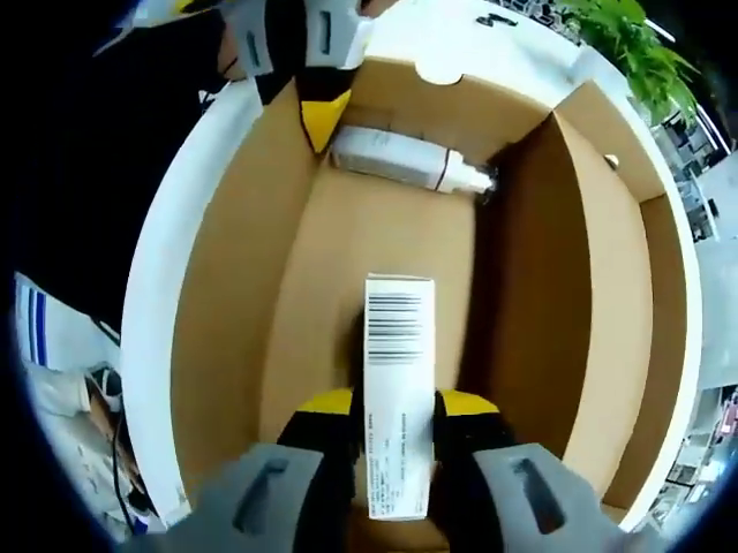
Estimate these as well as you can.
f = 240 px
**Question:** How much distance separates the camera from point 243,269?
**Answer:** 106 mm

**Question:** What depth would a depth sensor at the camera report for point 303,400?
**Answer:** 142 mm

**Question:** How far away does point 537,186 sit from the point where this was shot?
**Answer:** 117 mm

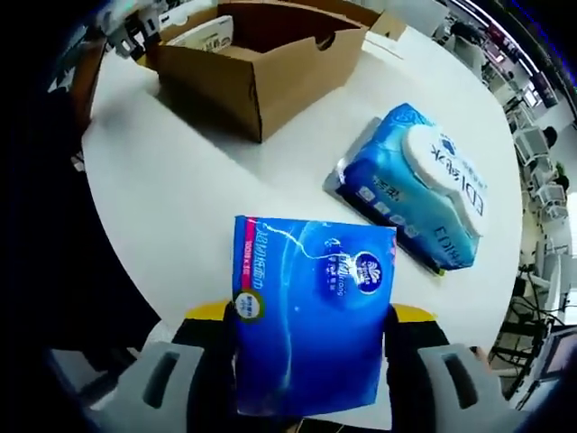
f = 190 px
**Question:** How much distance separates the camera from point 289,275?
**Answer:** 87 mm

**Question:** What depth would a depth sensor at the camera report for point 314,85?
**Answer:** 155 mm

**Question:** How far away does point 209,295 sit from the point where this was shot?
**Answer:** 141 mm

